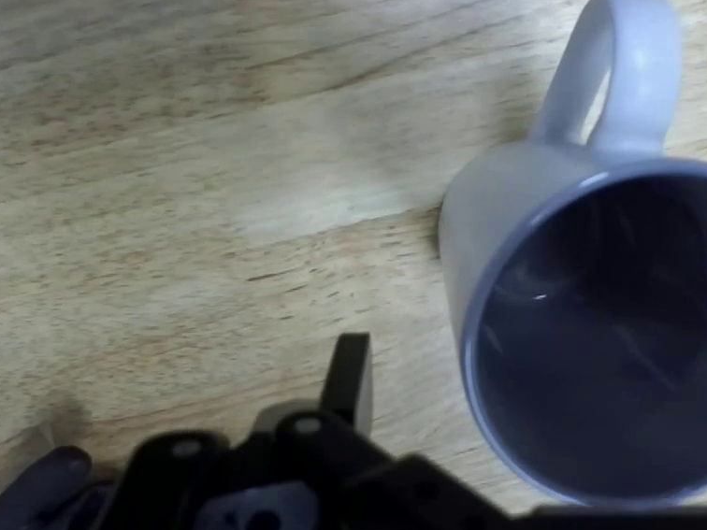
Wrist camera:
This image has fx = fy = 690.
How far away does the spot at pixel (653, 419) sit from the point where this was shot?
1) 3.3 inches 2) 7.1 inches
2) 7.1 inches

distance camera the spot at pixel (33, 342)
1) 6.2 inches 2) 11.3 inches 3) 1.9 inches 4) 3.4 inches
2) 11.3 inches

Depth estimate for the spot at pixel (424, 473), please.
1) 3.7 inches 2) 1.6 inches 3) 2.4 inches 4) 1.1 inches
1) 3.7 inches

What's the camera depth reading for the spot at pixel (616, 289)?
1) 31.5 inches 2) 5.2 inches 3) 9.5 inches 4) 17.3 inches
3) 9.5 inches

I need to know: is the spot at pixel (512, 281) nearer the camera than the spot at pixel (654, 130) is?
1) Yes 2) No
2) No

